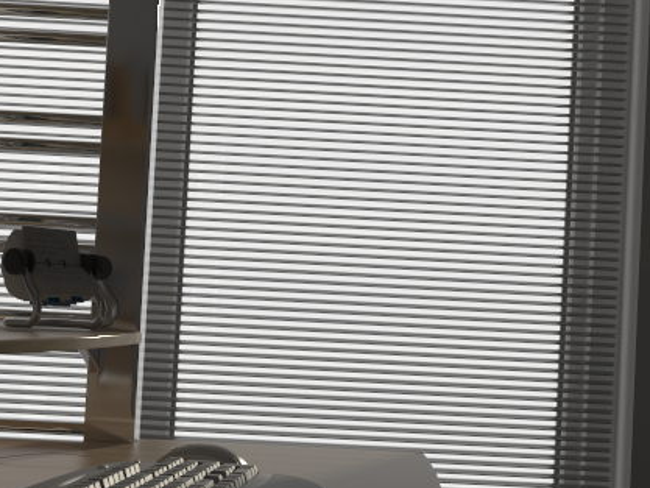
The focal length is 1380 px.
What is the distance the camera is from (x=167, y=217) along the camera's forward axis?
289cm

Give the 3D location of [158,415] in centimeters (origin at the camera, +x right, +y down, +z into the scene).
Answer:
(-35, 36, 289)

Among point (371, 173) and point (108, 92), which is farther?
point (371, 173)

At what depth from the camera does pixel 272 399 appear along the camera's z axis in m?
3.01

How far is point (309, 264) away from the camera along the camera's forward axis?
289 cm

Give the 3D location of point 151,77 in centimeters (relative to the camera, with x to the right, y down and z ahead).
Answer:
(-25, -24, 198)

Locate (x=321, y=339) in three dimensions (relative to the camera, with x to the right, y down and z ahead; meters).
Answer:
(-0.01, 0.20, 2.89)

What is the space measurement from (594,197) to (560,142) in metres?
0.16

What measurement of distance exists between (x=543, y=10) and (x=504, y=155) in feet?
1.07

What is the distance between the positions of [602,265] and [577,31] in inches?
19.8

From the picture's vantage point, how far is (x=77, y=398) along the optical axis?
299 cm

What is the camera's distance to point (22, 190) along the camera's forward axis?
288cm

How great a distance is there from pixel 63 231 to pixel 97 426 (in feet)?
0.94

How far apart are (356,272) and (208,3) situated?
2.16 feet

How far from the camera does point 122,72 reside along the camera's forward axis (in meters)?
1.98

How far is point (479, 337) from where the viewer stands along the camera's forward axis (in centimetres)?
290

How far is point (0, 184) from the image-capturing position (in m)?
3.01

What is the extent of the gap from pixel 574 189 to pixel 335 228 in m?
0.52

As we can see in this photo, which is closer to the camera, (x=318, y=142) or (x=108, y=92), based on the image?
(x=108, y=92)

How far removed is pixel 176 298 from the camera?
9.85 feet

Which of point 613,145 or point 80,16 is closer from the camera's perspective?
point 80,16
